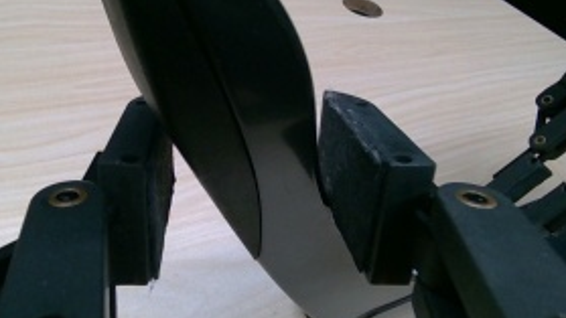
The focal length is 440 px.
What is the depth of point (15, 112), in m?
0.315
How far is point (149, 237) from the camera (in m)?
0.081
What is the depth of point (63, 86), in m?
0.343
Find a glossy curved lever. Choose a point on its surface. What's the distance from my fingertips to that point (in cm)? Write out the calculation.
Where the fingertips would meet: pixel (258, 137), depth ≈ 11.2 cm
Glossy curved lever: pixel (205, 33), depth ≈ 7.0 cm
Ahead = object depth - fingertip depth = 7.0 - 11.2 = -4.2 cm
Right of the fingertips ≈ -1.2 cm
Down from the fingertips ≈ -1.7 cm
Distance = √(ahead² + right² + down²) = √((-4.2)² + (-1.2)² + (-1.7)²) = 4.7 cm
